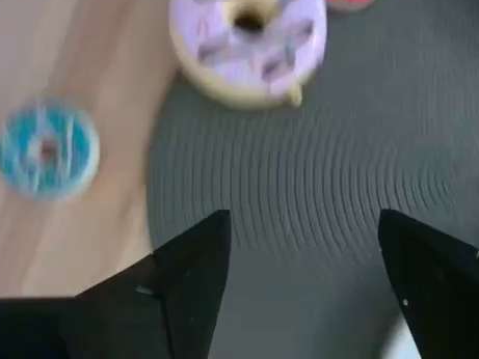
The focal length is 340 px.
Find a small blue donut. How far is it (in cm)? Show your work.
Position in the image: (48, 146)
Edges: (2, 132), (95, 170)
Apparent size = √((95 − 2)² + (170 − 132)²) = 100 px
True size ≈ 5.3 cm
Depth = focal length × true size ÷ apparent size = 340 × 5.3 ÷ 100 = 18.0 cm
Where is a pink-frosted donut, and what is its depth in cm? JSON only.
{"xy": [223, 46], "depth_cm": 15.3}
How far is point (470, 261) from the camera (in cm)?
7.1
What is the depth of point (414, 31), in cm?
20.3
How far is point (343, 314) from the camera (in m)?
0.191
